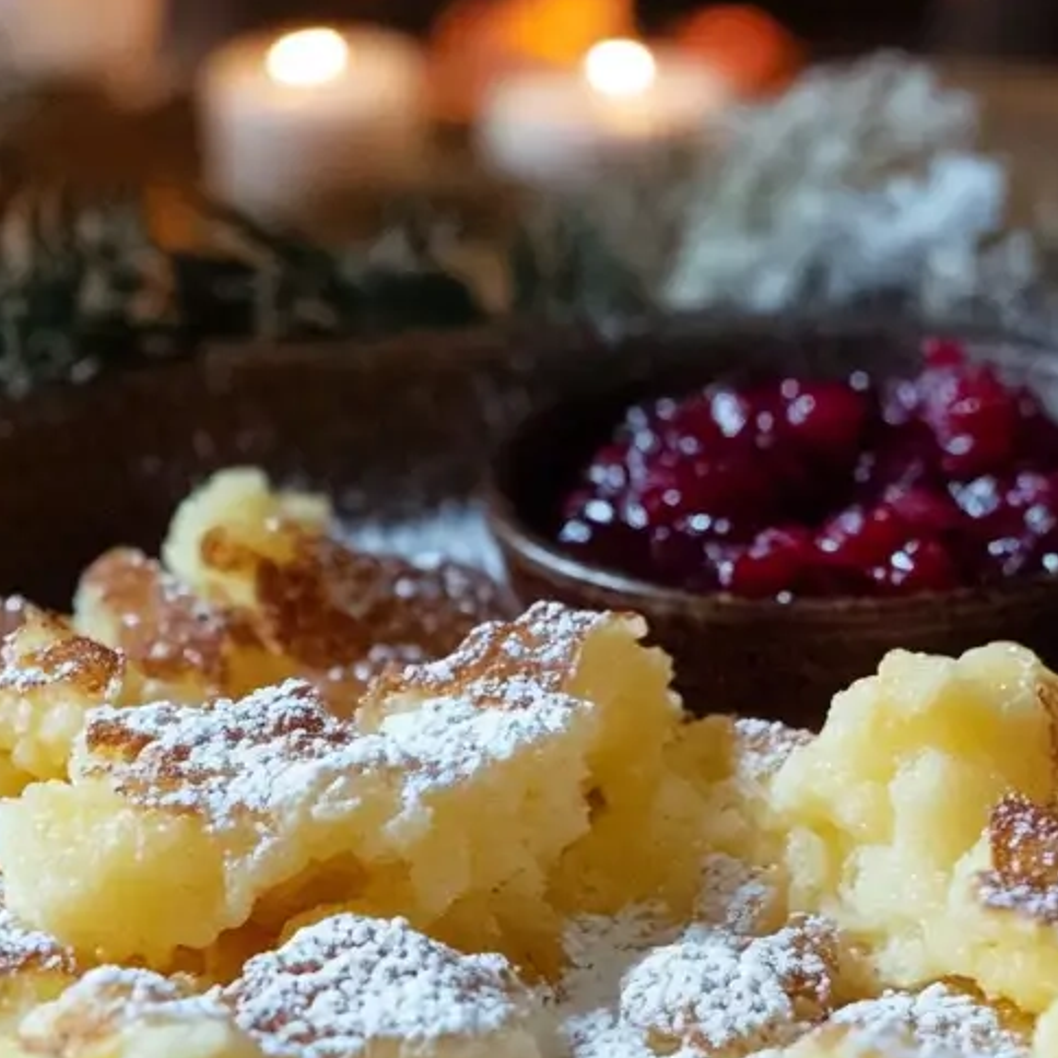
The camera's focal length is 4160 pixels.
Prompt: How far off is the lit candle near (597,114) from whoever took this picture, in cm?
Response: About 86.7 cm from the camera.

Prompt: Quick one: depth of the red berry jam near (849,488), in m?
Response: It's about 0.618 m away.

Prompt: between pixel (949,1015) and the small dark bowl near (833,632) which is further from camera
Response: The farther one is the small dark bowl near (833,632).

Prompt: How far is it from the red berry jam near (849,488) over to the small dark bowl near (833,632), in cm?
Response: I'd say 4.3 cm.

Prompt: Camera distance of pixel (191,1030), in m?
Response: The depth is 0.483 m.

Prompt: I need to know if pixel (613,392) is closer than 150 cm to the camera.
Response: yes

